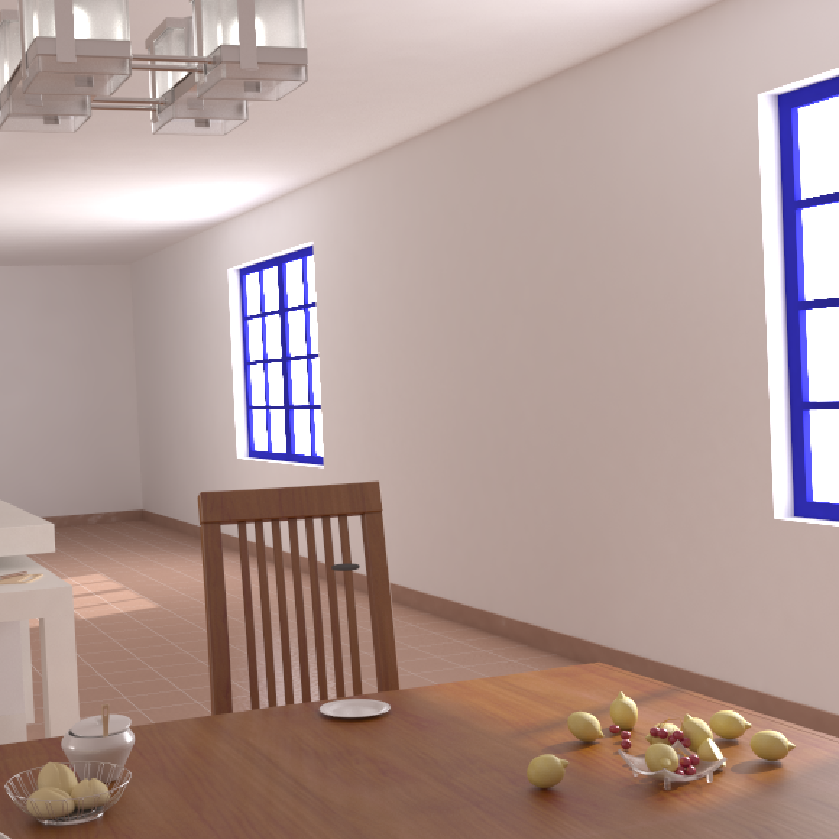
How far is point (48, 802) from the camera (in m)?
1.51
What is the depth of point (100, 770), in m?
1.53
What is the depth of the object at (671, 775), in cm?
156.6
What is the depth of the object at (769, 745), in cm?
162.1
